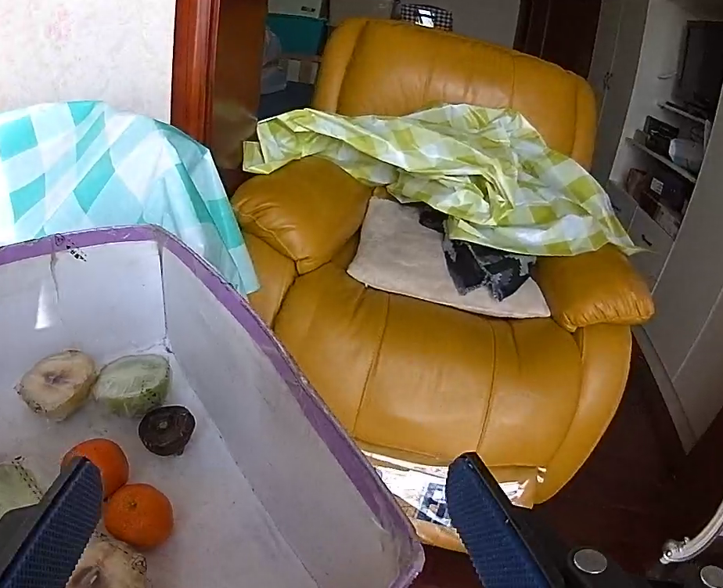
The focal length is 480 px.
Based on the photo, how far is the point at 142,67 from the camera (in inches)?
27.82

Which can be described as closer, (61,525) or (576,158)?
(61,525)

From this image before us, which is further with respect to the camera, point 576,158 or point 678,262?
point 678,262

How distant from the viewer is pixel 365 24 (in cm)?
130.6

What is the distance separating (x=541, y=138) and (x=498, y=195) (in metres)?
0.330

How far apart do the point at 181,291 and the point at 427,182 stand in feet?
2.701

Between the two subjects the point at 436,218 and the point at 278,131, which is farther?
the point at 436,218

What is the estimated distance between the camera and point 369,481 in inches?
7.30

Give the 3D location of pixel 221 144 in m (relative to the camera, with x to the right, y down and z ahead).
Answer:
(-0.246, -0.277, 0.827)

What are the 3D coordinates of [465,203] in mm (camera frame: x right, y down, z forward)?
(219, -186, 976)

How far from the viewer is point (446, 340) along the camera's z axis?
2.891ft

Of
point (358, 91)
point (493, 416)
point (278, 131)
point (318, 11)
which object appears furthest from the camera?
point (318, 11)

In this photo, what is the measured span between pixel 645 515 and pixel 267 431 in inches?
55.67

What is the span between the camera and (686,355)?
5.178ft

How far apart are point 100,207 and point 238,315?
0.775ft

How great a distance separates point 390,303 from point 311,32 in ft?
11.498

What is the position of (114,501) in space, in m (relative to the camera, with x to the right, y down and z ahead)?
(-0.138, 0.118, 0.230)

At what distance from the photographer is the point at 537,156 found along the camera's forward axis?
113.8 cm

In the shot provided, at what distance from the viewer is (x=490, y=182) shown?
39.31 inches

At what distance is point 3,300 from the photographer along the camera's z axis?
28.7 cm

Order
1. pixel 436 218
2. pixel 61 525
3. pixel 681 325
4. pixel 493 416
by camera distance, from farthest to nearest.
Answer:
1. pixel 681 325
2. pixel 436 218
3. pixel 493 416
4. pixel 61 525

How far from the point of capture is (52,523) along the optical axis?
7.0 centimetres

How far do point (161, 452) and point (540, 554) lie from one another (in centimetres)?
27.4
